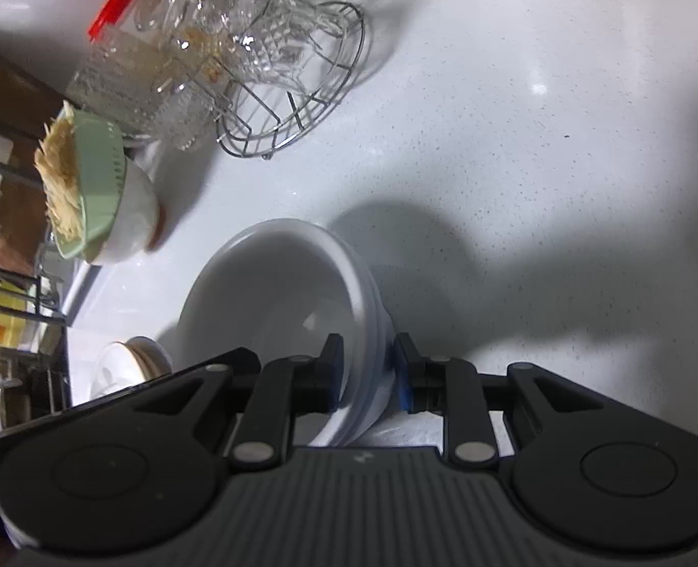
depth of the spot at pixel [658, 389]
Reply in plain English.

Estimated at 116 millimetres.

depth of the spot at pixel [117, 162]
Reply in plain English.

Estimated at 290 millimetres.

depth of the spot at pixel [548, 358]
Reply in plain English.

Estimated at 148 millimetres.

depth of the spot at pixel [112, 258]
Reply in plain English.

Estimated at 323 millimetres.

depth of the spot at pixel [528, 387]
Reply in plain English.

Estimated at 77 millimetres.

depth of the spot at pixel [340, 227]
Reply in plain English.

Estimated at 226 millimetres.

